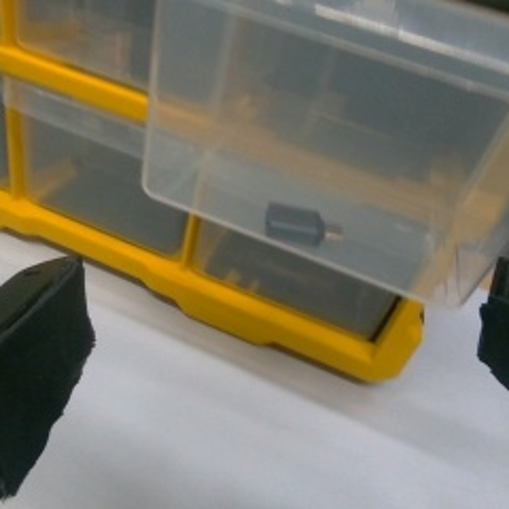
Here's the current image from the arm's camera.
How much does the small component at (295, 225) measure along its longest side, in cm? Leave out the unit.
2.4

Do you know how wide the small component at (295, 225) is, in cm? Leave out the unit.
1.1

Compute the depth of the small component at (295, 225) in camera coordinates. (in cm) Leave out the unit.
15.3

